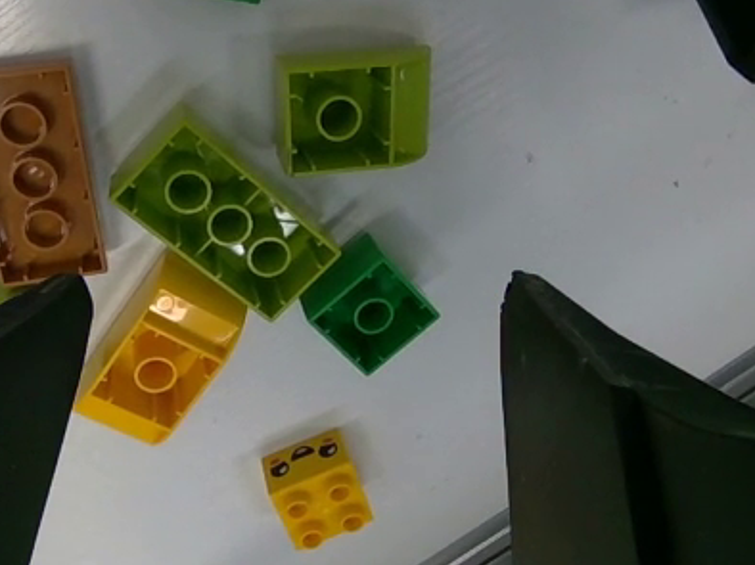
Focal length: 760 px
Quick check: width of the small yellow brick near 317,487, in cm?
about 3.3 cm
